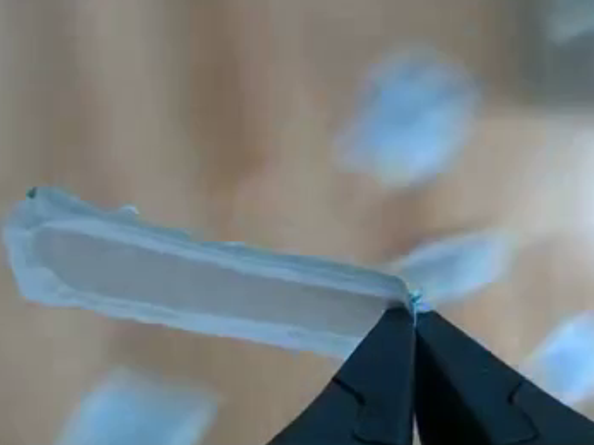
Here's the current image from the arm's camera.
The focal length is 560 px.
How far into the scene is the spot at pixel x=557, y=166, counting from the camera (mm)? 310
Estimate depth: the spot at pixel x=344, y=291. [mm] 111
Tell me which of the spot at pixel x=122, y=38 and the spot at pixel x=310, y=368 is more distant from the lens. spot at pixel x=310, y=368
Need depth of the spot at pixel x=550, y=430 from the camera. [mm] 57
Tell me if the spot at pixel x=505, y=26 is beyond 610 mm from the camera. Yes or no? No
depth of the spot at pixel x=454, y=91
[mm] 278
